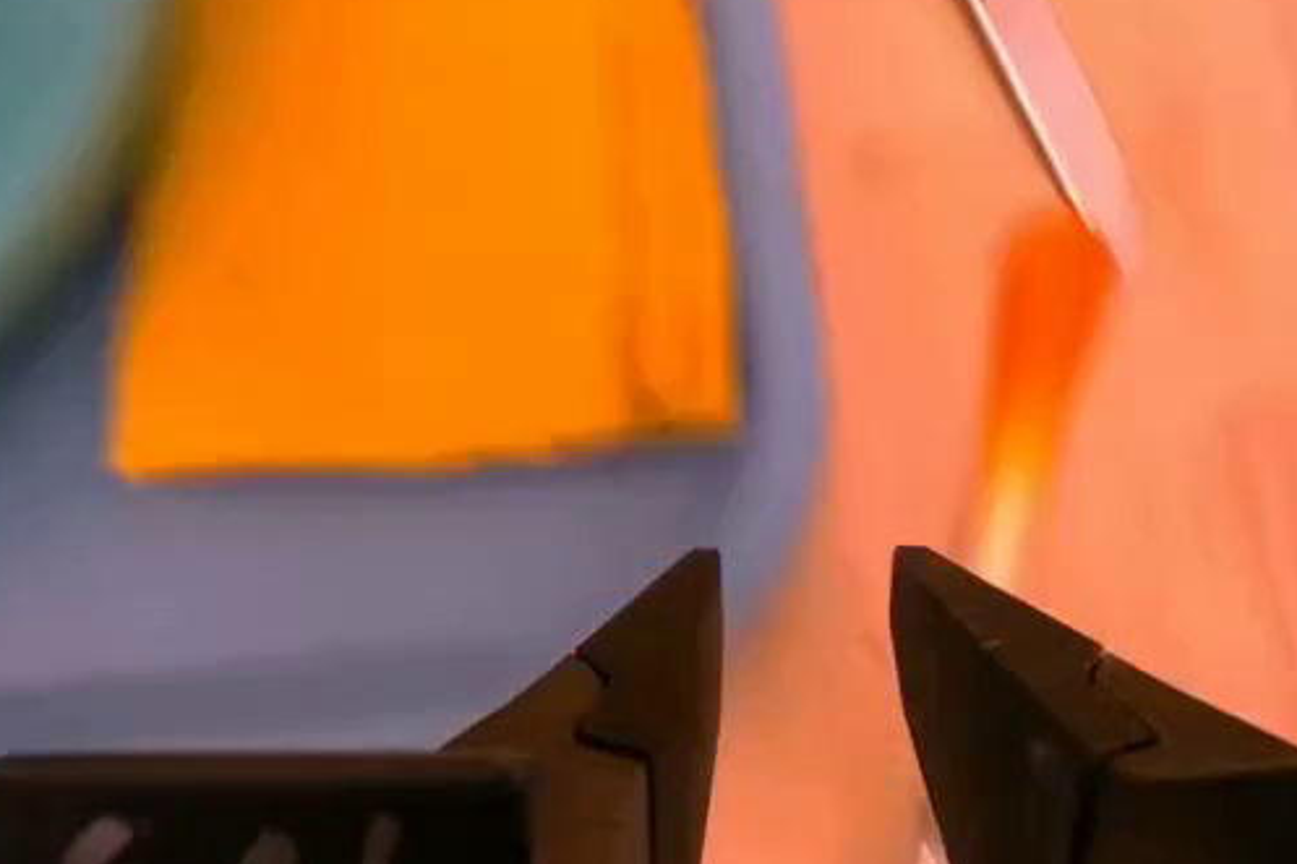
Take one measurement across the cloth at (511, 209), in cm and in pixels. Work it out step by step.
True span: about 12.2 cm
Edge pixels: (145, 220), (724, 204)
Span in the image = sqrt((724 - 145)^2 + (220 - 204)^2) = 579 px
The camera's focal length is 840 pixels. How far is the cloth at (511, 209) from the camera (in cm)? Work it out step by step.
Distance from the camera = focal length * true span / span in the image = 840 * 12.2 / 579 = 17.7 cm
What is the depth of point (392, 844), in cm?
3.5
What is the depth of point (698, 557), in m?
0.100
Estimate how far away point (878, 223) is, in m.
0.179
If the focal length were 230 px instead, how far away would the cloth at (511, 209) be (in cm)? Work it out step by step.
Distance from the camera = focal length * true span / span in the image = 230 * 12.2 / 579 = 4.8 cm
